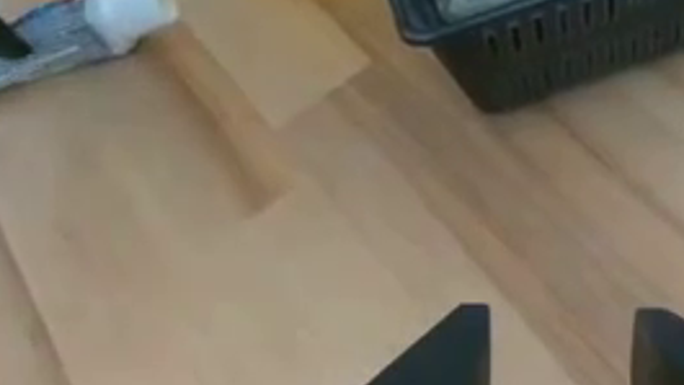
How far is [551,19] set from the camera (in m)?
0.222

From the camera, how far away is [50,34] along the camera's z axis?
335 millimetres

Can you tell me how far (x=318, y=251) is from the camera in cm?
25.8

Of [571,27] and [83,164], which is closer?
[571,27]

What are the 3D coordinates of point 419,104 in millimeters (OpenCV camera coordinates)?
(26, -29, 277)

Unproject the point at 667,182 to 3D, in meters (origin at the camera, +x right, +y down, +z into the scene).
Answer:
(0.094, -0.003, 0.230)

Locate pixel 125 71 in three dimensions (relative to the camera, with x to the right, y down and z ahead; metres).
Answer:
(-0.079, -0.046, 0.335)

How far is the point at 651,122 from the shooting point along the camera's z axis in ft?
0.794

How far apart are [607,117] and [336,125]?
0.295 feet

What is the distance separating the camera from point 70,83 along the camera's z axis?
1.119 feet

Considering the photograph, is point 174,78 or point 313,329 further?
point 174,78

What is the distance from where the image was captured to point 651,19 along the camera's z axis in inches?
9.06

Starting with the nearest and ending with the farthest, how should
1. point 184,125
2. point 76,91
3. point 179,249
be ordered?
1. point 179,249
2. point 184,125
3. point 76,91

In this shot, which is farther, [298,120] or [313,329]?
[298,120]

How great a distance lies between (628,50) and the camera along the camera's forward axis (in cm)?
24.2

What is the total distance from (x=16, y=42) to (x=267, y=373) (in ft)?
0.519

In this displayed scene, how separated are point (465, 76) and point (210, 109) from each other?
0.347 feet

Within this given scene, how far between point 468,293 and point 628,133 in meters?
0.069

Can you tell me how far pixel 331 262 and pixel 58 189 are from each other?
0.111m

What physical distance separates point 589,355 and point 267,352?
9.1 centimetres

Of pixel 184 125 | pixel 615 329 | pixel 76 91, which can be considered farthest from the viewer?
pixel 76 91

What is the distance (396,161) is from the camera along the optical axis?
26.7 cm

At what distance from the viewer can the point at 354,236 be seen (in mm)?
257
